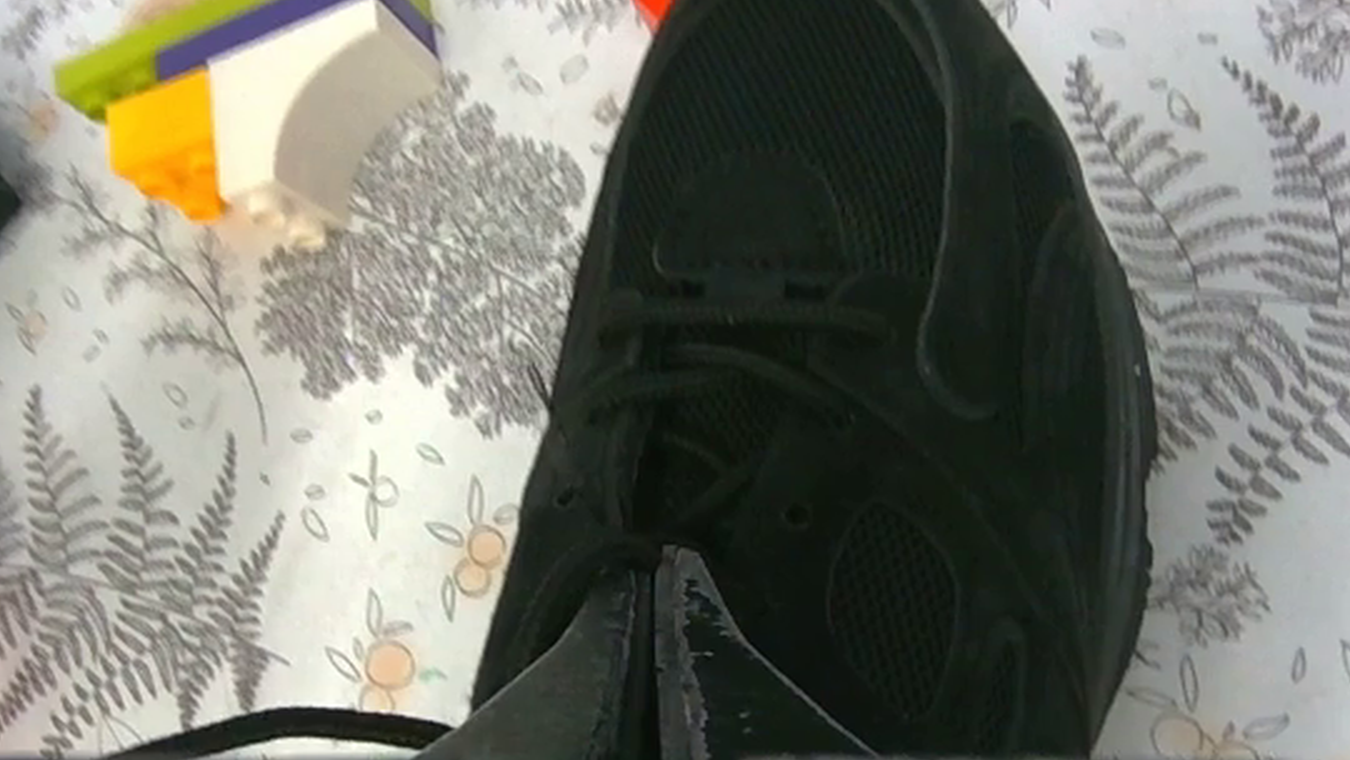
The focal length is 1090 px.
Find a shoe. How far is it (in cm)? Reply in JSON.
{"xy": [851, 416], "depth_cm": 16.7}
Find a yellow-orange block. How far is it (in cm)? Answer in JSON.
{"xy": [161, 123], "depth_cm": 26.8}
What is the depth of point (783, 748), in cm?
8.1
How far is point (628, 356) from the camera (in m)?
0.179
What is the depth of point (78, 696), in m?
0.283
